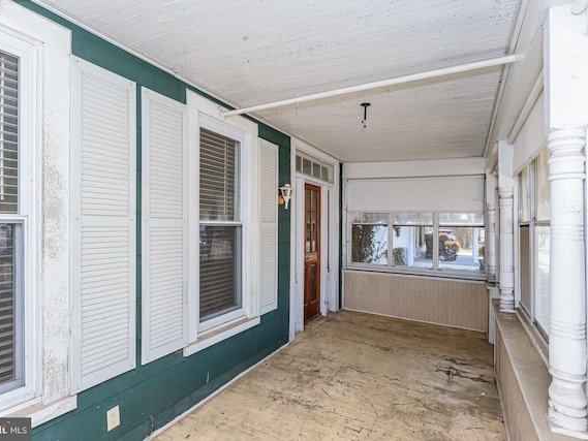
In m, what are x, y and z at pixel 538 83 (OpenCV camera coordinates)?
(1.38, -0.77, 1.93)

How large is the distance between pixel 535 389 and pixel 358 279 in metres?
4.23

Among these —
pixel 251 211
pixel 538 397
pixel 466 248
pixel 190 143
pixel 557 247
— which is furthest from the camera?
pixel 466 248

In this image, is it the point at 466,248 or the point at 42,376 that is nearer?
the point at 42,376

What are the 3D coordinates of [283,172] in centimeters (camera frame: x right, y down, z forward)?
(-13, -58, 413)

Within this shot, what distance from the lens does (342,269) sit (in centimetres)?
608

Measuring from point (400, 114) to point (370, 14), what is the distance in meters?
1.69

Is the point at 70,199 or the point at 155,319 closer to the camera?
the point at 70,199

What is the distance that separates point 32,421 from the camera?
1686 millimetres

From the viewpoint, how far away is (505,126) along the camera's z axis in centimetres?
292

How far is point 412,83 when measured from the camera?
2653mm

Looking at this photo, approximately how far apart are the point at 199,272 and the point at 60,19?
1945 mm

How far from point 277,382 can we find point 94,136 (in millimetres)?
2581

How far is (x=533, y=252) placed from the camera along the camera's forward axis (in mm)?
2610

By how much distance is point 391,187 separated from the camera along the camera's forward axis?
582 centimetres

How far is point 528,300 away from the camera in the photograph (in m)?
2.78

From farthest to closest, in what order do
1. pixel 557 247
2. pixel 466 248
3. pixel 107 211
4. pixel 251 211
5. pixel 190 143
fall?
1. pixel 466 248
2. pixel 251 211
3. pixel 190 143
4. pixel 107 211
5. pixel 557 247

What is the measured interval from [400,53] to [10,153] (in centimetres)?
231

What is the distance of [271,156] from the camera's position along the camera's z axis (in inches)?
151

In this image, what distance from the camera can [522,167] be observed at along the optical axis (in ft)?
9.29

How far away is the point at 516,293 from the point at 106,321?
348 cm

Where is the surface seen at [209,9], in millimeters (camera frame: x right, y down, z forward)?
(-442, -1099, 1770)

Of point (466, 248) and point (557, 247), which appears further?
point (466, 248)
